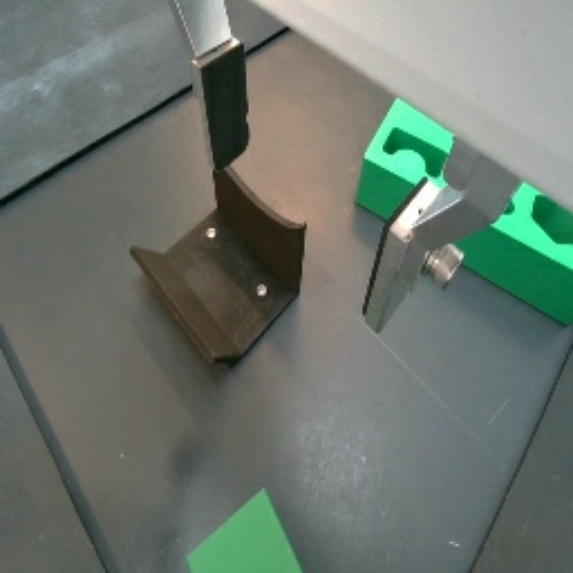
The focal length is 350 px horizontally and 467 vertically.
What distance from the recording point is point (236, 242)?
14.23 inches

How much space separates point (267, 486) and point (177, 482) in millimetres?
68

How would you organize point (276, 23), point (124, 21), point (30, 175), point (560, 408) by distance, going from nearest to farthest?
point (560, 408) → point (30, 175) → point (124, 21) → point (276, 23)

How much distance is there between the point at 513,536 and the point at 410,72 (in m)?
0.269

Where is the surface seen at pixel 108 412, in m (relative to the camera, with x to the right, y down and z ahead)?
(-0.142, 0.079, 0.288)

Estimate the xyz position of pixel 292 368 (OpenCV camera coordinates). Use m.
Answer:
(0.011, 0.054, 0.309)

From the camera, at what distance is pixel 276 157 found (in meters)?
0.432

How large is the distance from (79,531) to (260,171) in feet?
1.038

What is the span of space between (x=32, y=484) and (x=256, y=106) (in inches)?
15.71

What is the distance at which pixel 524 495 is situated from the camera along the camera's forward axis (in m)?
0.252

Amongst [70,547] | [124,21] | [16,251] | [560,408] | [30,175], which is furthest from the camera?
[124,21]

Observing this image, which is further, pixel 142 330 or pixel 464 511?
pixel 142 330

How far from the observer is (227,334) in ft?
1.031

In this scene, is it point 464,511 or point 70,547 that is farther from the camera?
point 464,511

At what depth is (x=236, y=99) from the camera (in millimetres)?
149

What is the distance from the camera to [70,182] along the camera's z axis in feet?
1.326

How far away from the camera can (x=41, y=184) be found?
402 mm

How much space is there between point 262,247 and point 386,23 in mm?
275

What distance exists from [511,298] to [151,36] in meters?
0.491

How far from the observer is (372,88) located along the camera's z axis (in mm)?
506

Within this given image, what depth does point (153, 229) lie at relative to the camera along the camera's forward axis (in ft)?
1.233

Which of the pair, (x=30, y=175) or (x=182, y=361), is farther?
(x=30, y=175)

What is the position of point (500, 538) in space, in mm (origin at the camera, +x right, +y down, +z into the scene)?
(154, 132, 242)
